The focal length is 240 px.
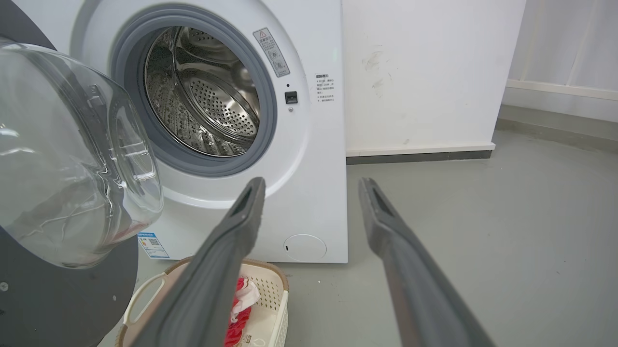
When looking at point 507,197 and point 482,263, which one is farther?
point 507,197

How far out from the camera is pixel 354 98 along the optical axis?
39.39 inches

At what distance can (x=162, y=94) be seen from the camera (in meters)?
0.73

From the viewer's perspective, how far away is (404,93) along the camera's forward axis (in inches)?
37.81

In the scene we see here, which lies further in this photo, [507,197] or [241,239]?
[507,197]

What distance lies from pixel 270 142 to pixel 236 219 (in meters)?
0.43

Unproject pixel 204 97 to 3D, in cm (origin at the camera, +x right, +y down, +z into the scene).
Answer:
(-35.4, -25.8, 84.0)

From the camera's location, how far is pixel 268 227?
1.973 feet

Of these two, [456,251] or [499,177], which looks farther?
[499,177]

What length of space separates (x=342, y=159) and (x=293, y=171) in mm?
105

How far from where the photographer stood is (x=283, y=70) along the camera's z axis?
1.388 feet

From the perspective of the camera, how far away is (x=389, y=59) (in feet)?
2.97

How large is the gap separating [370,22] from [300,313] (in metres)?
0.96

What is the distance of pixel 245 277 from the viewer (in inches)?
21.85

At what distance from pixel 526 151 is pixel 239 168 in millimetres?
1279

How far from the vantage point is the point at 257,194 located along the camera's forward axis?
0.325 ft

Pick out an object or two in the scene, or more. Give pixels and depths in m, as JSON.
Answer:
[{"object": "machine", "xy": [313, 192], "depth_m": 0.530}, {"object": "basket", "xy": [274, 280], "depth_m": 0.524}]

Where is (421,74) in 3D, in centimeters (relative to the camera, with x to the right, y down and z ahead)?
(45.0, -37.2, 91.7)
